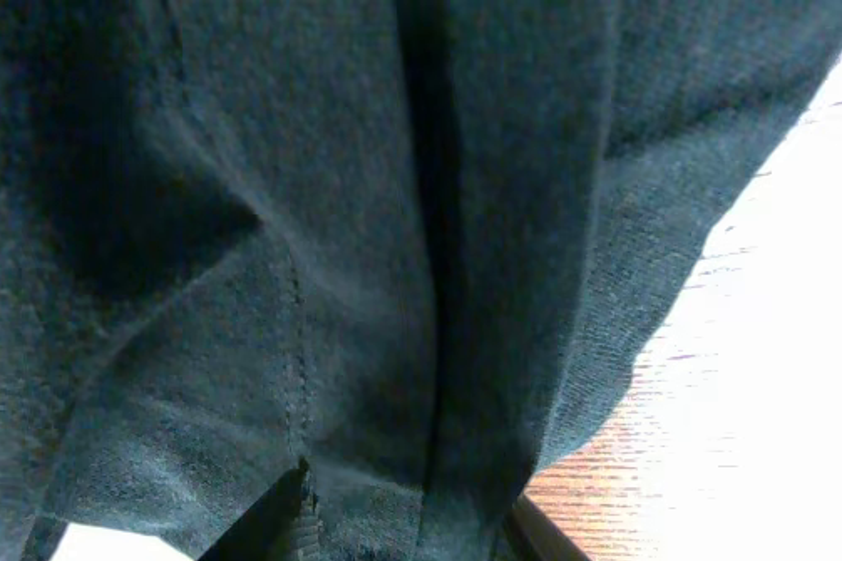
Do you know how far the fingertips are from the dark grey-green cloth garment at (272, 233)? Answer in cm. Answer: 5.5
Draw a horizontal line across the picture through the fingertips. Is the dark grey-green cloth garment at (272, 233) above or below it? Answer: above
